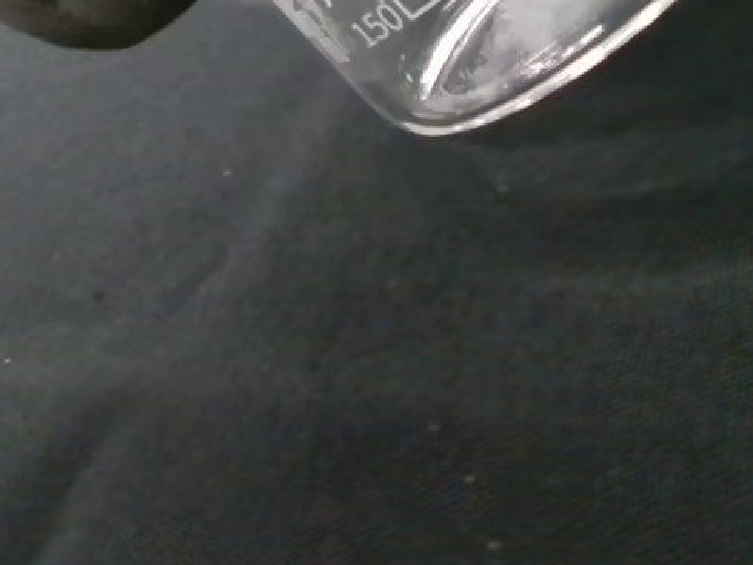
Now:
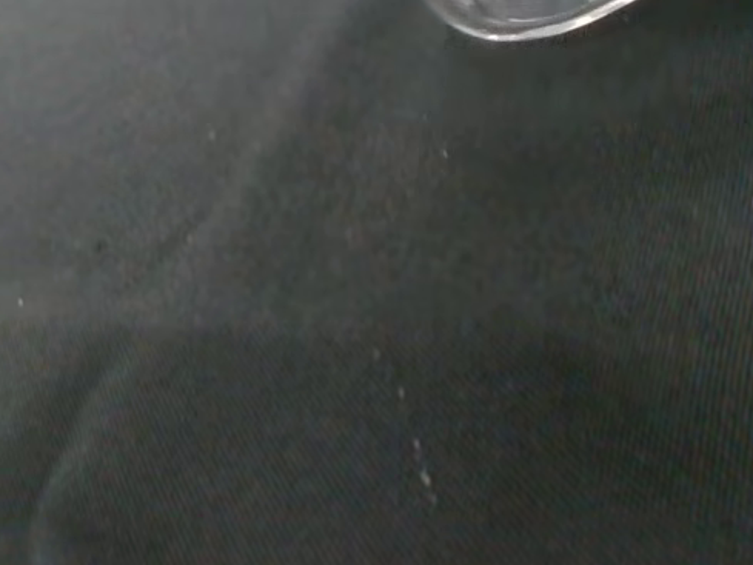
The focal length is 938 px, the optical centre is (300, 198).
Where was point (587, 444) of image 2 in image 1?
[723, 549]
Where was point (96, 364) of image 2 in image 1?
[90, 434]
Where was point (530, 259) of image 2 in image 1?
[624, 312]
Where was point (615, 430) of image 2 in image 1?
out of view
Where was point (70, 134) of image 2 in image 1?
[70, 176]
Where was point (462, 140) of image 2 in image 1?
[526, 173]
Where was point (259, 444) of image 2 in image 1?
[287, 538]
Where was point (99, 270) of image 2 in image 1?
[97, 324]
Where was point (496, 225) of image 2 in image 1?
[576, 271]
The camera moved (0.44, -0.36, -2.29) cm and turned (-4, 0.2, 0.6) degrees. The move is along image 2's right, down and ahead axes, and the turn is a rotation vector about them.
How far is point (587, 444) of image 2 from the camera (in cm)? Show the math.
In image 1: (723, 549)
Lens distortion: small
Without the rotation = (723, 549) rotated by (4, -0.2, -0.6) degrees = (713, 471)
Shift in x = 713 - 587 = 126 px
Pixels from centre = 713 - 300 = 413 px
Depth = (focal length * move right - pixels from centre * move ahead) / shift = (938 * 0.44 - 413 * (-2.29)) / 126 = (412.72 - (-945.77)) / 126 = 1358.49 / 126 = 10.8 cm
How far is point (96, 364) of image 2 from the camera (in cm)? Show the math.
In image 1: (90, 434)
Lens distortion: small
Without the rotation = (90, 434) rotated by (4, -0.2, -0.6) degrees = (92, 368)
Shift in x = 92 - 96 = -4 px, too small to triangulate
Estimated depth ≈ 17.1 cm
